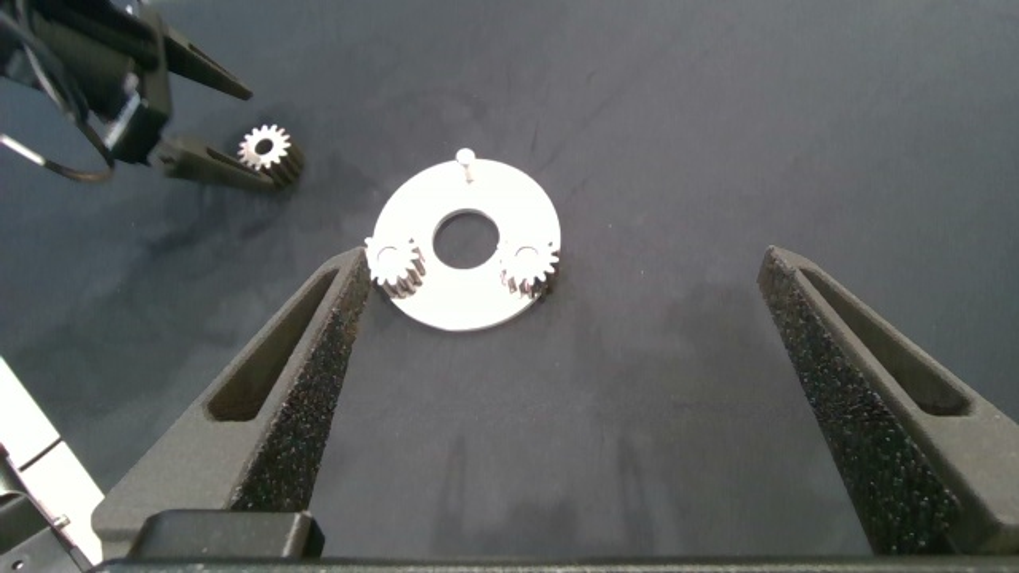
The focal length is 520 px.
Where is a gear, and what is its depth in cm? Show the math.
Pixel: (266, 153)
Opposite edges: (262, 170), (287, 133)
Apparent size = sqrt((287 - 262)^2 + (170 - 133)^2) = 45 px
Physical size: about 3.4 cm
Distance = focal length * physical size / apparent size = 520 * 3.4 / 45 = 39.3 cm
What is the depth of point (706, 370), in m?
0.340
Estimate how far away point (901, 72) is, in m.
0.421
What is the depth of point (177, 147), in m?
0.322
